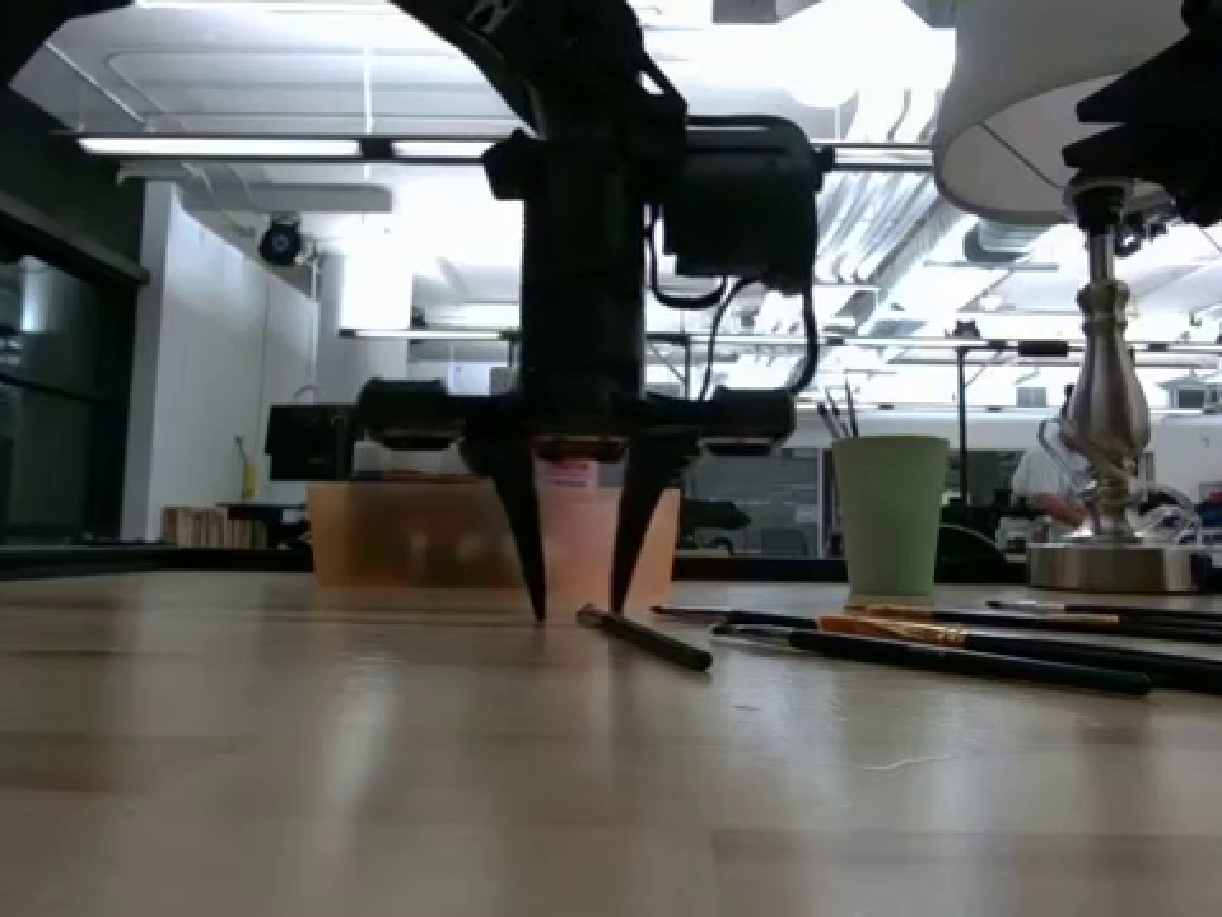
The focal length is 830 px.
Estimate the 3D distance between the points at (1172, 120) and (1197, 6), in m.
0.068
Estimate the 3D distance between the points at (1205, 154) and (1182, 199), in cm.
5.6
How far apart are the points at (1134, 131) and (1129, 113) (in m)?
0.052
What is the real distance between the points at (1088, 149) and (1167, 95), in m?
0.057
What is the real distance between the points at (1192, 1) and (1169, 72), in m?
0.093
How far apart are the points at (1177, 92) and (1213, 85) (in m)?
0.015
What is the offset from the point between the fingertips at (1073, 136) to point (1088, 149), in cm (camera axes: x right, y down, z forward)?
1.6, 0.2, 1.3
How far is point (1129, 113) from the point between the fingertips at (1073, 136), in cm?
3.4
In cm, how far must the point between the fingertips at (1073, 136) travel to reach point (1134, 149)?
4.0
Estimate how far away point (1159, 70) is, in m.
0.430
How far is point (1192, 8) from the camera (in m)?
0.482
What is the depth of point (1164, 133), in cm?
47.4
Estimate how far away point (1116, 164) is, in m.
0.473
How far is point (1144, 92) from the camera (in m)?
0.431
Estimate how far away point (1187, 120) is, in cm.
47.5
